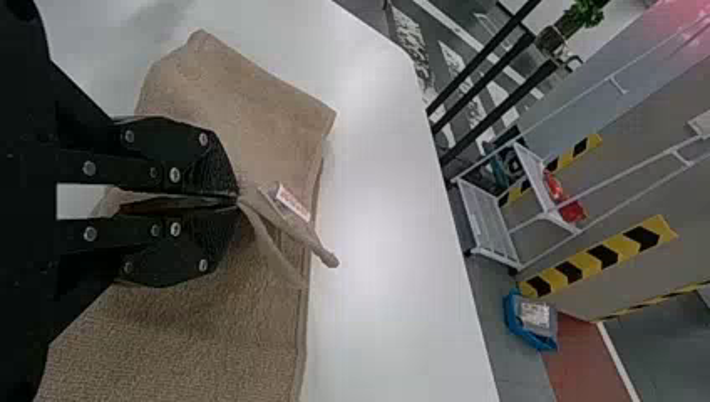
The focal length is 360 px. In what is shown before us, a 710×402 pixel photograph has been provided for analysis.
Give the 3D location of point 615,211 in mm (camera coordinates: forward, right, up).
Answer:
(1851, 1309, -64)

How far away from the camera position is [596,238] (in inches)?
75.23

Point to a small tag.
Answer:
(290, 201)

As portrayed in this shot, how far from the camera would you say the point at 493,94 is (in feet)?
13.87

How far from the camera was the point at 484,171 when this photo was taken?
2.78m

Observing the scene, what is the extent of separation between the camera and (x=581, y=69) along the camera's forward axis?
7.631 feet

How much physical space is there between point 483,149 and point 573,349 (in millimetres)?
1503

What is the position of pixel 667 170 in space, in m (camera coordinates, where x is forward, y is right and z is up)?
(1.736, 1.479, 0.142)

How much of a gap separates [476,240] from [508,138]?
1.03 m

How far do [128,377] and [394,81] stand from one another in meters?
0.63

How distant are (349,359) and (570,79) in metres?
2.66

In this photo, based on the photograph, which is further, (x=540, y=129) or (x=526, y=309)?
(x=540, y=129)

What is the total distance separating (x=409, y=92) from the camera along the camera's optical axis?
71.0 centimetres

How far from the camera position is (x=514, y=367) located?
1.74 metres

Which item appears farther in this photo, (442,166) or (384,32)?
(384,32)

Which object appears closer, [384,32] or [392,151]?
[392,151]

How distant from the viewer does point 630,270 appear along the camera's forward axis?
1938 millimetres

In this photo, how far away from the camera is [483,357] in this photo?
1.315 feet
